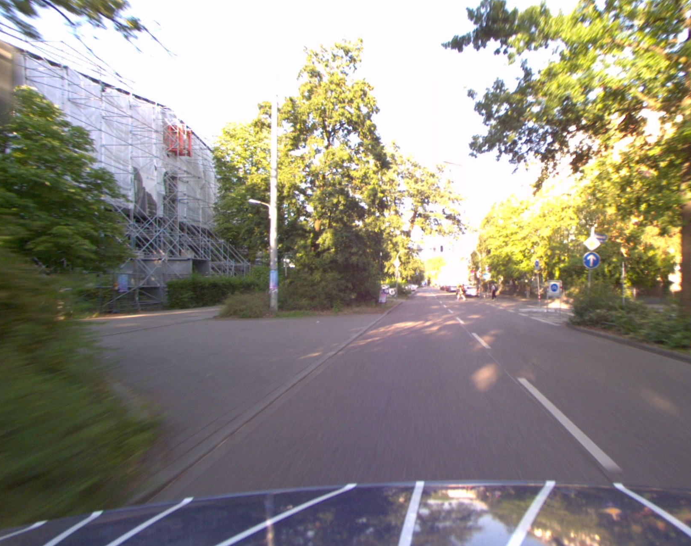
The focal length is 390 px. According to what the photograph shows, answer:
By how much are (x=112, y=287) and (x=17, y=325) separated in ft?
54.2

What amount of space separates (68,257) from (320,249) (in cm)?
1060

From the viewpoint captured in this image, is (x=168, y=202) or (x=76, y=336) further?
(x=168, y=202)

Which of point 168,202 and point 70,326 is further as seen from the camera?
point 168,202

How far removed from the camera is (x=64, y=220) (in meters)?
17.7

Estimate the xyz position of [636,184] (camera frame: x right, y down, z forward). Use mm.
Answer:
(9172, -2833, 10723)

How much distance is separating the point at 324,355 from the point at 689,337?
322 inches

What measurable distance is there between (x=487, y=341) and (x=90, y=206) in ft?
55.0

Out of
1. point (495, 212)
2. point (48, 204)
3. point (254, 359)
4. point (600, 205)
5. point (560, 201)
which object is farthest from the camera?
point (495, 212)

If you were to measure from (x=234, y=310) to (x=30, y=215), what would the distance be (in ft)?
24.6

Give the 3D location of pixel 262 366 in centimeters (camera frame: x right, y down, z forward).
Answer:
(-157, 189, 819)

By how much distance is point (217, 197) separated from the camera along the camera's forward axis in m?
46.1

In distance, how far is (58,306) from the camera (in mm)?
6142

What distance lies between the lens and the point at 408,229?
181 feet

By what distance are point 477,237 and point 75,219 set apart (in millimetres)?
42771

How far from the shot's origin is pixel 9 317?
5.57 metres

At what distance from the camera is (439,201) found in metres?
47.2

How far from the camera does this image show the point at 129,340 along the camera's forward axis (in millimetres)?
12135

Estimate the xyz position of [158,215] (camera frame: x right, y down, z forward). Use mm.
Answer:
(-15241, -4861, 37005)

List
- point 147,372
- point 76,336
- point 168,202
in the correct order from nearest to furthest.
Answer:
point 76,336, point 147,372, point 168,202

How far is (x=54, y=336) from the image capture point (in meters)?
6.05

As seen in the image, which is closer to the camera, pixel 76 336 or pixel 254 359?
pixel 76 336

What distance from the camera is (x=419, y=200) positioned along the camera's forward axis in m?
46.2
